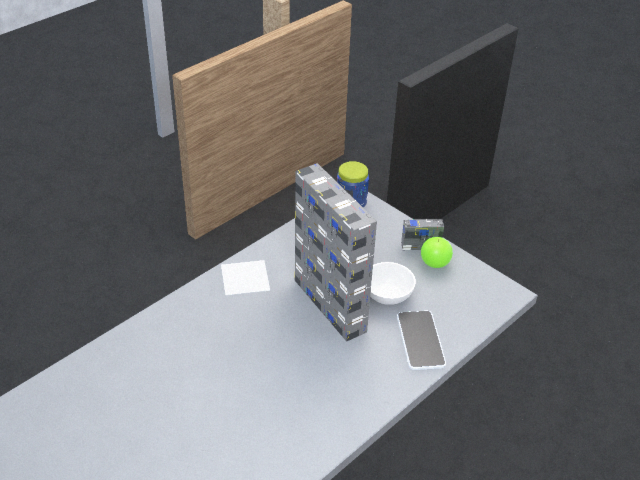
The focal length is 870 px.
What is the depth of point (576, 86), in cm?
429.0
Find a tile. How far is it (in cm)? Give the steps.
Pixel: (245, 277)
Edges: (223, 280), (266, 275)
Size in the image = √((266 - 223)² + (280 - 275)²) = 43 px
Actual size ≈ 9.6 cm
Distance from the camera = focal length · actual size / size in the image = 870 · 9.6 / 43 = 194.2 cm
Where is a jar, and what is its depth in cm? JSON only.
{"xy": [354, 180], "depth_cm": 207.3}
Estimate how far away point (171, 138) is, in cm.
386.6
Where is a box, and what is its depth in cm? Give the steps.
Pixel: (420, 232)
Edges: (402, 234), (442, 234)
Size in the image = 442 - 402 = 40 px
Actual size ≈ 9.3 cm
Distance from the camera = focal length · actual size / size in the image = 870 · 9.3 / 40 = 202.3 cm
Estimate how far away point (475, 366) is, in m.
2.909
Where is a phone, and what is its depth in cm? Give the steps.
Pixel: (421, 340)
Edges: (404, 344), (437, 336)
Size in the image = √((437 - 404)² + (344 - 336)²) = 34 px
Actual size ≈ 7.3 cm
Distance from the camera = focal length · actual size / size in the image = 870 · 7.3 / 34 = 186.8 cm
